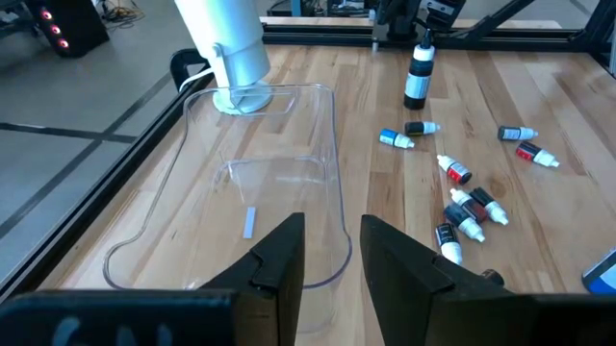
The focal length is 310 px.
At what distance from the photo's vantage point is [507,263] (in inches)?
12.13

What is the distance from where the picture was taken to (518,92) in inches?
20.77

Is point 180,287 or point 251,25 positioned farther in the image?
point 251,25

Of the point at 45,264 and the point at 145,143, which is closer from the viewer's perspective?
the point at 45,264

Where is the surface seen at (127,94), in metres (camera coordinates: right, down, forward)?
(-1.384, -0.614, 2.342)

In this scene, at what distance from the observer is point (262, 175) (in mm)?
418

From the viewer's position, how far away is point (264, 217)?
0.366 meters

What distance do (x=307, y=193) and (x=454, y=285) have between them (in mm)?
330

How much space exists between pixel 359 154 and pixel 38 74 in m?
3.380

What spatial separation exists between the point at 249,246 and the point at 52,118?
254.5 centimetres

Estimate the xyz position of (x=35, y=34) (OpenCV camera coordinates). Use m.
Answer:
(-2.902, -1.495, 3.259)

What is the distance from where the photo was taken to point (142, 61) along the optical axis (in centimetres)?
274.5

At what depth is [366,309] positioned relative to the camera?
28.4 cm

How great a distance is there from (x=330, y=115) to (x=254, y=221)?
0.230m

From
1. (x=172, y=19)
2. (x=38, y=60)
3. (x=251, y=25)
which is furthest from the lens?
(x=172, y=19)

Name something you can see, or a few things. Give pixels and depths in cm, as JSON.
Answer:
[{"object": "fallen bottles", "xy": [462, 208], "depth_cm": 34.1}]

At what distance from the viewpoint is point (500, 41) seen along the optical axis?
0.638 m

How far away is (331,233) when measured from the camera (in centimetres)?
34.5
